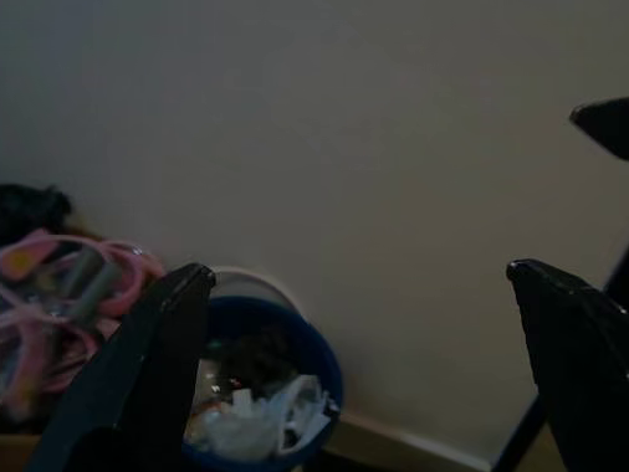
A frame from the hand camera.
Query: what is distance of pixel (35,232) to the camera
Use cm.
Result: 68.8
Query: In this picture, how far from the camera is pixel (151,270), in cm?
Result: 76.6
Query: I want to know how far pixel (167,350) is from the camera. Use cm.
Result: 8.3
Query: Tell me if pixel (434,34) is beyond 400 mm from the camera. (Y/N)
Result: Y.
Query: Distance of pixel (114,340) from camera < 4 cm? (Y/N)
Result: N.
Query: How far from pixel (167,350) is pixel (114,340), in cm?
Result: 0.8
